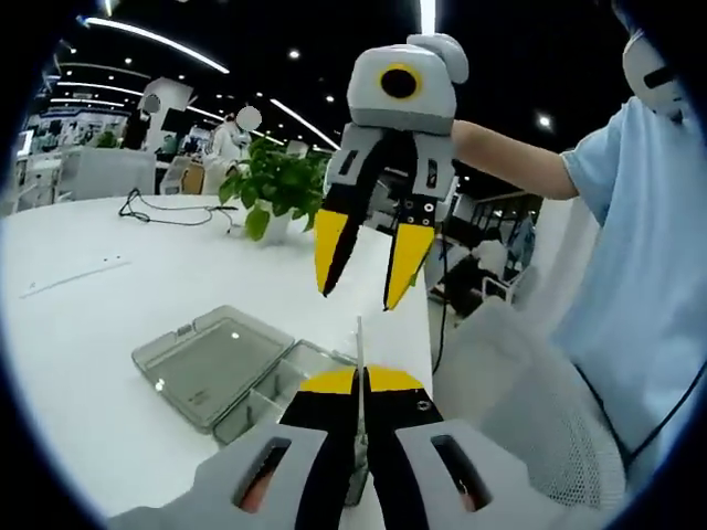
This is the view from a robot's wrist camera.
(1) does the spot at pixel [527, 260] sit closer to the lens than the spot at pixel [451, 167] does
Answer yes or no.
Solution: no
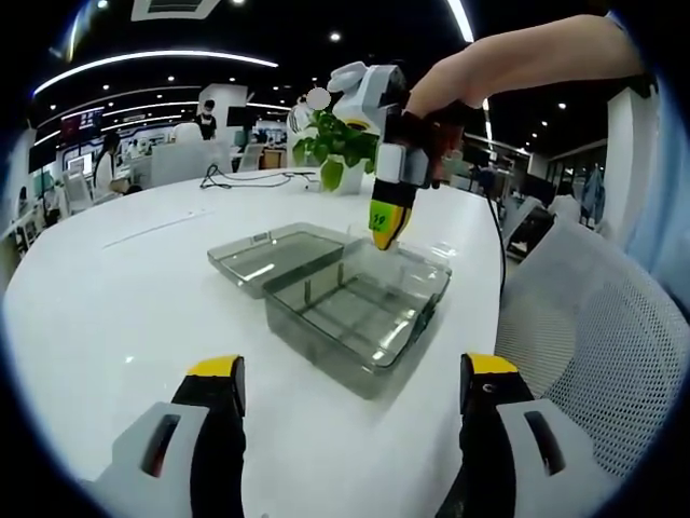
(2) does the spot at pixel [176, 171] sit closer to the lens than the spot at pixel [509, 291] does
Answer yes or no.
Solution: no
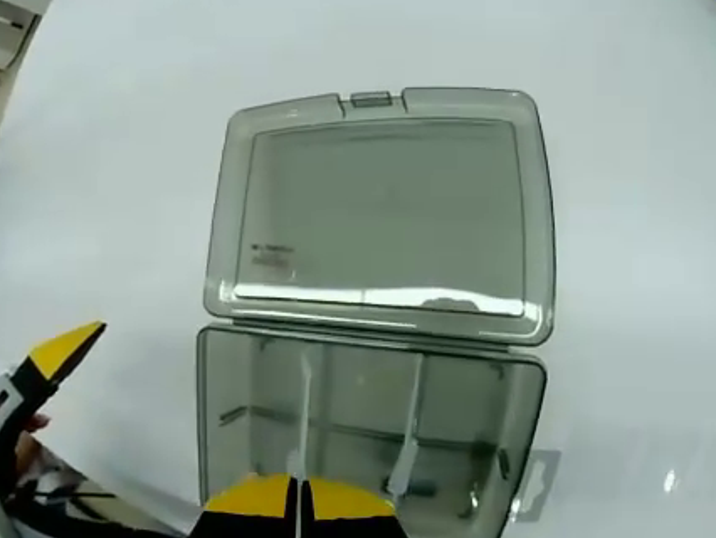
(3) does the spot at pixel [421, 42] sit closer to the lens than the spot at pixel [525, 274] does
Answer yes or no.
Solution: no
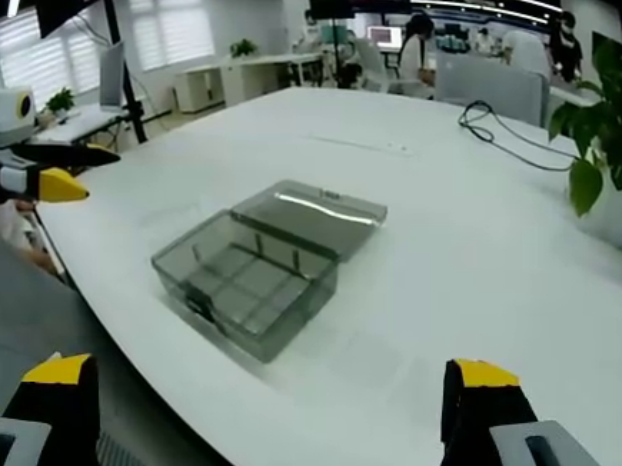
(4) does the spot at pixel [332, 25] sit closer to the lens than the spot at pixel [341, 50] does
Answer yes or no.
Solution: yes
